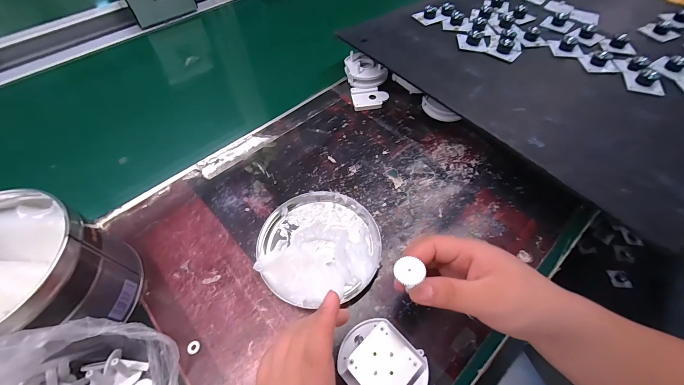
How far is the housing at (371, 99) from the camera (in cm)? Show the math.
Edges: (351, 99), (389, 95)
True size ≈ 5.8 cm
Size in the image = √((389 − 351)² + (99 − 95)²) = 38 px
Focal length ≈ 300 px
Distance from the camera = focal length × true size ÷ size in the image = 300 × 5.8 ÷ 38 = 45.8 cm
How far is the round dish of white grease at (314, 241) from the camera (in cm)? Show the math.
Edges: (256, 250), (381, 250)
True size ≈ 13.4 cm
Size in the image = 381 − 256 = 125 px
Distance from the camera = focal length × true size ÷ size in the image = 300 × 13.4 ÷ 125 = 32.2 cm
